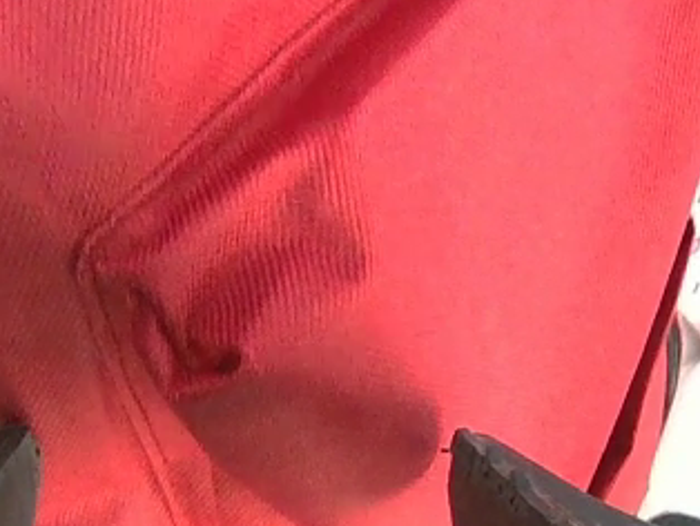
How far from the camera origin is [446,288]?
0.546 feet

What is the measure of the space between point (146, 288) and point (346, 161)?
37mm

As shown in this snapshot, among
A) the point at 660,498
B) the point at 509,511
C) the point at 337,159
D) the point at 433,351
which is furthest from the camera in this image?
the point at 660,498

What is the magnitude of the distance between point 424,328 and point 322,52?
0.171ft

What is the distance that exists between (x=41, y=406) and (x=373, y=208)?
6.4 cm

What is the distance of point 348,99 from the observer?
0.14m

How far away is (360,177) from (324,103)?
1.3cm

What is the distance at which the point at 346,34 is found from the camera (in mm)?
147

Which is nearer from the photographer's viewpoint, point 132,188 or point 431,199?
point 132,188

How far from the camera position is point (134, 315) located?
0.447 feet

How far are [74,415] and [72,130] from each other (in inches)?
1.99

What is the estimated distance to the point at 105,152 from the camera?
0.12 meters

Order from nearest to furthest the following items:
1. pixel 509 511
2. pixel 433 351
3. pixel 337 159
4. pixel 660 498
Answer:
pixel 509 511
pixel 337 159
pixel 433 351
pixel 660 498

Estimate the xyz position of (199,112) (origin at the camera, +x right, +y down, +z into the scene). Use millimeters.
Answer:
(-23, -22, 133)

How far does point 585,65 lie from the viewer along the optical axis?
19.6cm

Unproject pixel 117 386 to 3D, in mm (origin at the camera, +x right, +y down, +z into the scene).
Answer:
(-39, 21, 144)

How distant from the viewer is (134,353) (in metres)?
0.14

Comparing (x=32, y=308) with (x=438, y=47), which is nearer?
(x=32, y=308)

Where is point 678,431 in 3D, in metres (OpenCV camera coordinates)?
(0.222, 0.115, 0.609)

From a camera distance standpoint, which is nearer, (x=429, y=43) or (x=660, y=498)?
(x=429, y=43)

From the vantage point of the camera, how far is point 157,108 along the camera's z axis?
0.13m

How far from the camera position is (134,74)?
0.402 feet

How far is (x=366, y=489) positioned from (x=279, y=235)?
57 mm
